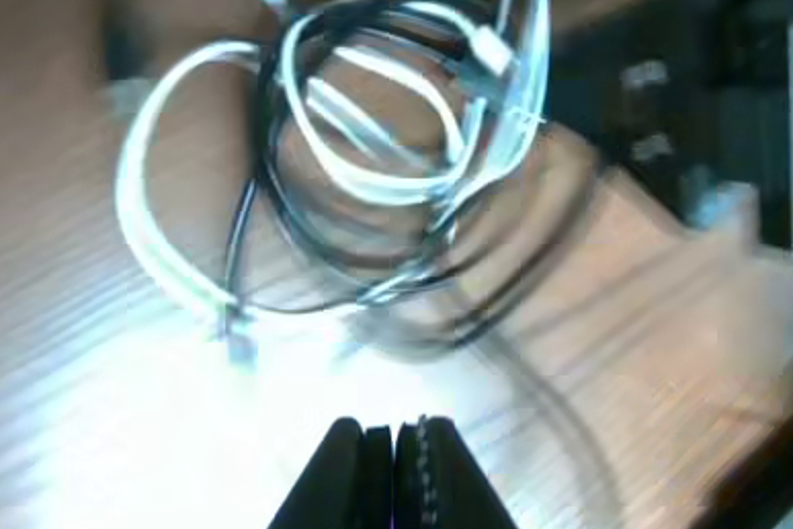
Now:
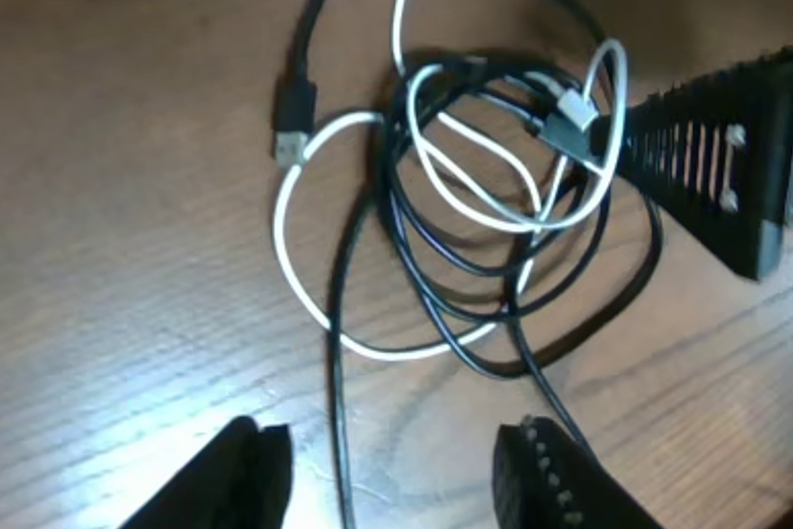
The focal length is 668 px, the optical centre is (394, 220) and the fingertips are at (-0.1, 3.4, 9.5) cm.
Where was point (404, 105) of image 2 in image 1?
[279, 62]
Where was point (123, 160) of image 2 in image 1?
out of view
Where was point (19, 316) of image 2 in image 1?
out of view
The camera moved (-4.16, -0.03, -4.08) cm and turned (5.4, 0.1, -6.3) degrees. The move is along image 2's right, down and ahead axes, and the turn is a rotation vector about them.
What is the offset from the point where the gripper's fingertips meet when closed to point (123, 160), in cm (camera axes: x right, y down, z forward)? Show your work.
In image 1: out of view, so can't triangulate
Depth ≈ 24.3 cm
Right of the camera = (x - centre x) * depth / focal length = (123 - 394) * 24.3 / 668 = -9.9 cm
Down from the camera = (y - centre y) * depth / focal length = (160 - 220) * 24.3 / 668 = -2.2 cm
Offset = (right, down, depth) - fingertips = (-9.9, -2.2, 24.3) - (-0.1, 3.4, 9.5) = (-9.8, -5.6, 14.8) cm
Would the fingertips close on that exact spot? no
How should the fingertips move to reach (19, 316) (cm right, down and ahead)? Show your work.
In image 1: out of view, so can't triangulate
Depth ≈ 23.2 cm
Right of the camera ≈ -13.2 cm
Down from the camera ≈ 3.4 cm
Offset = (right, down, depth) - fingertips = (-13.2, 3.4, 23.2) - (-0.1, 3.4, 9.5) = (-13.1, 0.0, 13.7) cm
Would the fingertips close on that exact spot? no
